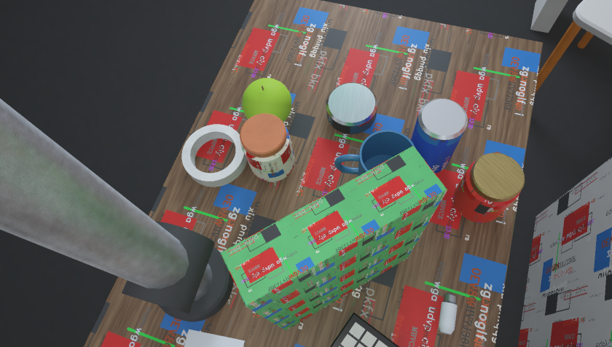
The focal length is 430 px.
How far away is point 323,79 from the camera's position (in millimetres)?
779

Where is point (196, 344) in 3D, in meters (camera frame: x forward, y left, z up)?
(0.609, 0.154, -0.240)

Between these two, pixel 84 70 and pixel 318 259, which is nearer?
pixel 318 259

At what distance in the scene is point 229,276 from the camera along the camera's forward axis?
62.1 cm

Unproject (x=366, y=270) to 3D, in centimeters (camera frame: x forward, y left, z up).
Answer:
(53.8, -7.6, -12.1)

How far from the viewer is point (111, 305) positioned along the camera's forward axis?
0.645m

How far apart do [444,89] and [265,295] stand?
0.532m

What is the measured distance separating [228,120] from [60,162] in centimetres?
49.0

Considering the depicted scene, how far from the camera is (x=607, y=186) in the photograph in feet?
3.268

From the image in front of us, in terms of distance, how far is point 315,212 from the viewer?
0.391 meters

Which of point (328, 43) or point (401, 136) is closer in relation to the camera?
point (401, 136)

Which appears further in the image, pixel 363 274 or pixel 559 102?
pixel 559 102

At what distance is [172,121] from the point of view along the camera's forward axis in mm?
1685

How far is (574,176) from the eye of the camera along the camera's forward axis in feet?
4.803

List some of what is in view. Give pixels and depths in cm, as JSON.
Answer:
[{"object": "jar", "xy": [267, 147], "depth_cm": 61.5}, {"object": "can", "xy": [351, 108], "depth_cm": 70.8}]

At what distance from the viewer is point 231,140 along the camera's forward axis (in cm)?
73.3

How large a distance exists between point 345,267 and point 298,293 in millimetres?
55

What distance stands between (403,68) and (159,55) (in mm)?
1352
